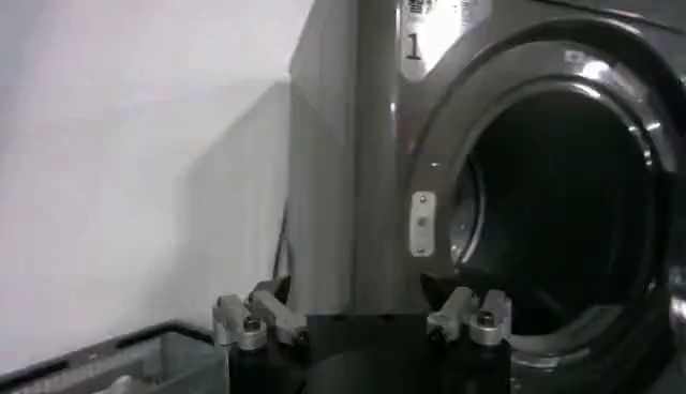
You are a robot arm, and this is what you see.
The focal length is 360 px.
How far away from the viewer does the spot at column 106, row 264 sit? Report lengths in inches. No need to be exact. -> 45 in.
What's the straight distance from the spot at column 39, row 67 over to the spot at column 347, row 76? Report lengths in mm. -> 1169 mm.
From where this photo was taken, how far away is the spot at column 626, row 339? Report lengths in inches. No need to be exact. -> 22 in.
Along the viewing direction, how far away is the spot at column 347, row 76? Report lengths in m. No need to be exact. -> 0.50 m.
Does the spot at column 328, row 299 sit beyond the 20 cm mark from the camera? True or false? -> True.
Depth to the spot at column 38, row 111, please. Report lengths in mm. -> 1104 mm.
